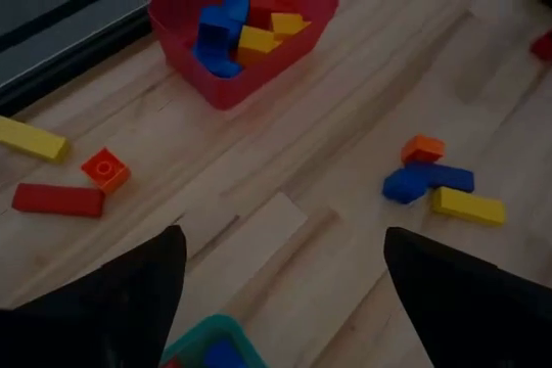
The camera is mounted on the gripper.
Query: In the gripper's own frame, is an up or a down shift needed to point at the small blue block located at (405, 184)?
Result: down
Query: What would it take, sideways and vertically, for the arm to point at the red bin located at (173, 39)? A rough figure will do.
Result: left: 10cm and up: 8cm
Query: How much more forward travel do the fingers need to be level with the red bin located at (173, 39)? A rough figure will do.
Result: 26cm
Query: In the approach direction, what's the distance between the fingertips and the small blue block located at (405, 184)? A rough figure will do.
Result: 22cm
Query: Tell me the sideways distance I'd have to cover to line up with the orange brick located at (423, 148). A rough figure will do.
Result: right: 17cm
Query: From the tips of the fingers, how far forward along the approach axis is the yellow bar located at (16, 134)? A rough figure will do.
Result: 22cm
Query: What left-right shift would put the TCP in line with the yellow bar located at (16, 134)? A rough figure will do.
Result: left: 25cm
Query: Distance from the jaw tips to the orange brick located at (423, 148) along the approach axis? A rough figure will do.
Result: 25cm
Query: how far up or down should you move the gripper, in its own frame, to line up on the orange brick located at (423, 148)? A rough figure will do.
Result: down: 3cm
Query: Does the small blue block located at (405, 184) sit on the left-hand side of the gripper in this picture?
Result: no
